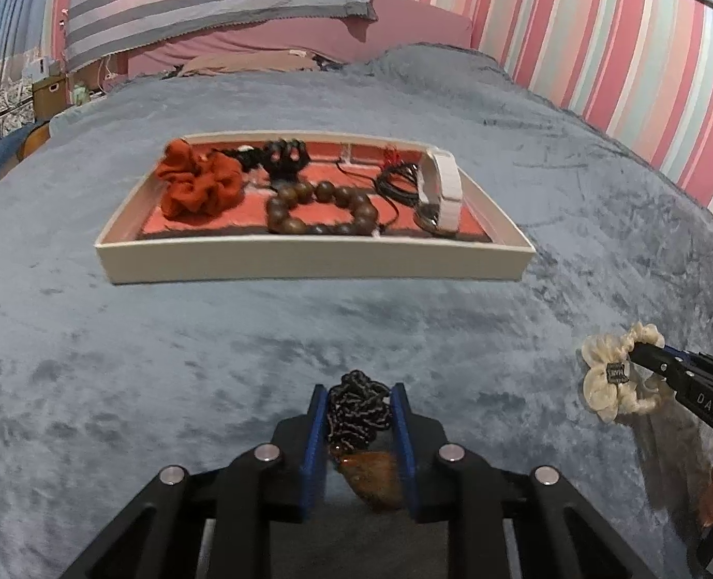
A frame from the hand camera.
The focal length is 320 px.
**What distance separates the cream tray at (x=315, y=267) from the camera in metres?**
Around 0.202 m

**The orange scrunchie at (x=199, y=184) further away than the brown pendant at (x=374, y=478)? (Y/N)**
Y

**What's the 3D distance the orange scrunchie at (x=199, y=184) to the brown pendant at (x=374, y=478) in metres?**
Around 0.239 m

**Check whether the distance from the camera to the white watch at (x=444, y=191) is below 0.6 m. (Y/N)**
Y

